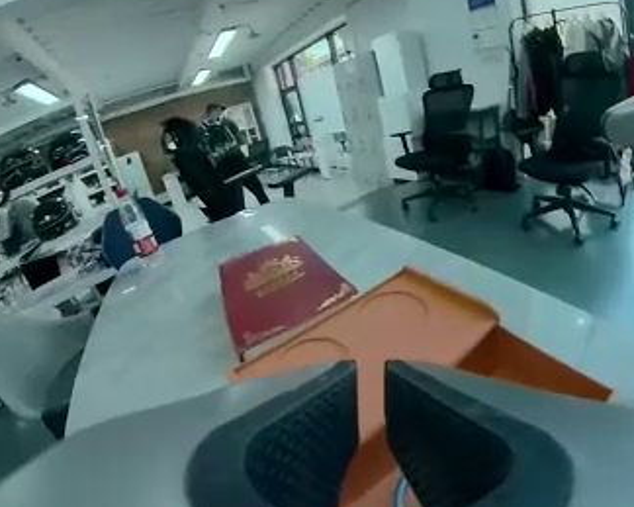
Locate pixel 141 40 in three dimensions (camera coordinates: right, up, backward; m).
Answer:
(-2.453, 2.725, -3.153)

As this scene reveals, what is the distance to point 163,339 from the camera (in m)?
0.505

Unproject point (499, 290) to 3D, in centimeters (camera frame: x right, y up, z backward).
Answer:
(26.4, -6.0, -38.1)

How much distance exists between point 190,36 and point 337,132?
111.69 inches

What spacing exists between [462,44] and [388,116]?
45.56 inches

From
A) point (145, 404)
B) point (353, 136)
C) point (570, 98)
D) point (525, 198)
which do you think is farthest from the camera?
point (353, 136)

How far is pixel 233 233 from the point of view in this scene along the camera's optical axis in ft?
2.937

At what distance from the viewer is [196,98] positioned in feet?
16.754

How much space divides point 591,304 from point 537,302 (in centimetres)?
119.5

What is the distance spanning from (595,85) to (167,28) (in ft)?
15.149

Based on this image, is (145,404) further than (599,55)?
No

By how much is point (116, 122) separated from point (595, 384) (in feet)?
22.746

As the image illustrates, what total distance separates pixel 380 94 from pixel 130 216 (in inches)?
130.30

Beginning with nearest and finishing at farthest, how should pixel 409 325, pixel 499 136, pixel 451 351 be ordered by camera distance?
pixel 451 351 → pixel 409 325 → pixel 499 136

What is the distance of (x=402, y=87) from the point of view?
9.395ft

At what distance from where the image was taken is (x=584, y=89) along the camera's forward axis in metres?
1.295

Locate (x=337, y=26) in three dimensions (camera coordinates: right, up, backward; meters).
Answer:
(0.211, 3.573, -3.877)

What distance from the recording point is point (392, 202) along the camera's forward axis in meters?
2.890

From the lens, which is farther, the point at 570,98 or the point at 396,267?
the point at 570,98

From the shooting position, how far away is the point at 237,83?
5115 millimetres

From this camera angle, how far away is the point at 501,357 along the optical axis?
25.8 cm

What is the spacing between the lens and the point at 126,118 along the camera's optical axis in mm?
5086
